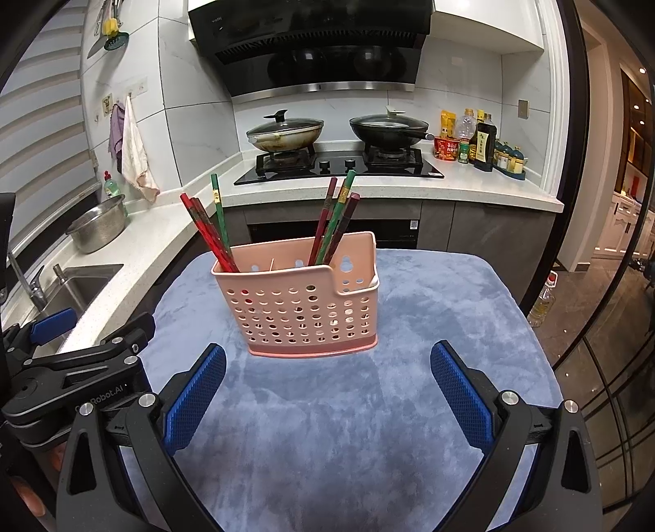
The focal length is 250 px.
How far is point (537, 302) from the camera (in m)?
1.07
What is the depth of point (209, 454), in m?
0.22
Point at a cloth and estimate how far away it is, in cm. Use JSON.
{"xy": [346, 442], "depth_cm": 23.3}
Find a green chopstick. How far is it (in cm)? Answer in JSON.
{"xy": [215, 178], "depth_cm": 27.7}
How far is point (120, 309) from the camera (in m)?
0.38
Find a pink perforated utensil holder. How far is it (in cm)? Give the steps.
Position in the image: (292, 309)
Edge pixels: (228, 306), (377, 290)
Size in pixels = √((377 - 228)² + (306 - 290)²) = 150 px
Real size ≈ 17.7 cm
Depth = focal length · real size / size in pixels = 250 · 17.7 / 150 = 29.5 cm
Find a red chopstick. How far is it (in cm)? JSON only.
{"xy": [333, 181], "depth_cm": 27.9}
